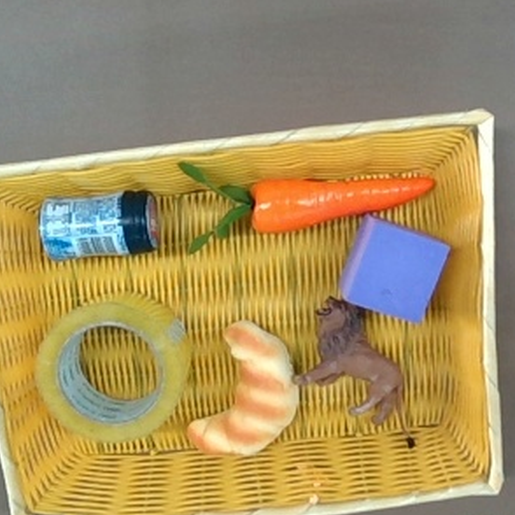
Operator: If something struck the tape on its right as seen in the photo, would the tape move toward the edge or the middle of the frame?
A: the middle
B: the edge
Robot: B: the edge
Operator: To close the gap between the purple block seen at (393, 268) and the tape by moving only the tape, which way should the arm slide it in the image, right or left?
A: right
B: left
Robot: A: right
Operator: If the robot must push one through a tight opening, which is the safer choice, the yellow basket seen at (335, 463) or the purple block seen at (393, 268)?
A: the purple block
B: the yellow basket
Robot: A: the purple block
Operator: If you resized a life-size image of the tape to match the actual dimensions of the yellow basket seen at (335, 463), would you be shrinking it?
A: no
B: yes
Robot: A: no
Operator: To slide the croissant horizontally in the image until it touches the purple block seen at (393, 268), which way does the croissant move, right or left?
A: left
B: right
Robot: B: right
